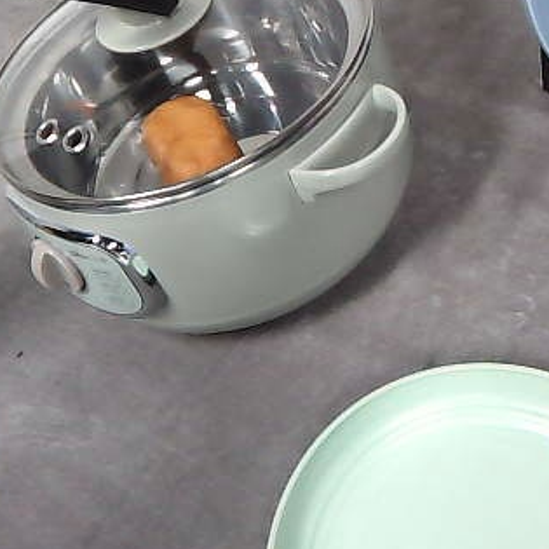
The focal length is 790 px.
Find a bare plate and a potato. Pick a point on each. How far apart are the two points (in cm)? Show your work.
Bare plate: pixel (469, 535), depth: about 37.2 cm
Potato: pixel (192, 136), depth: about 47.3 cm
Offset across the image: about 24.5 cm
Depth offset = 47.3 - 37.2 = 10.1 cm
Straight-line distance = sqrt(offset across the image^2 + depth offset^2) = sqrt(24.5^2 + 10.1^2) = 26.5 cm
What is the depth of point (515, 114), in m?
0.54
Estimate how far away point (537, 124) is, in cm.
53.0
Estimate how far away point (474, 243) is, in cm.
48.4
